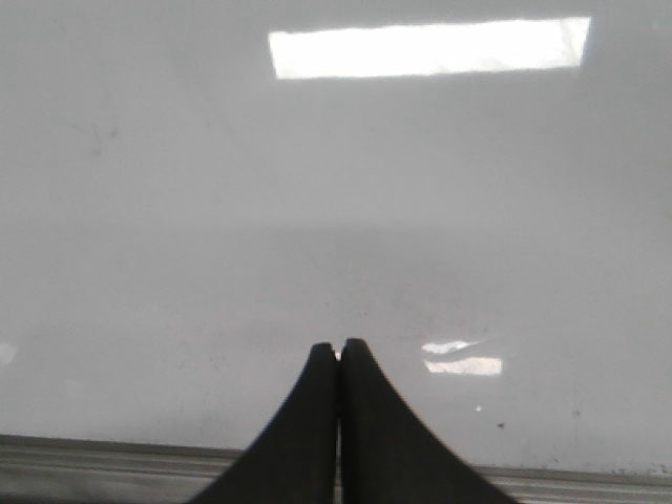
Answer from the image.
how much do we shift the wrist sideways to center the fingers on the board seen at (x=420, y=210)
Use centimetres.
right 3.1 centimetres

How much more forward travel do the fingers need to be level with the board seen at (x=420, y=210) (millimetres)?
about 85 millimetres

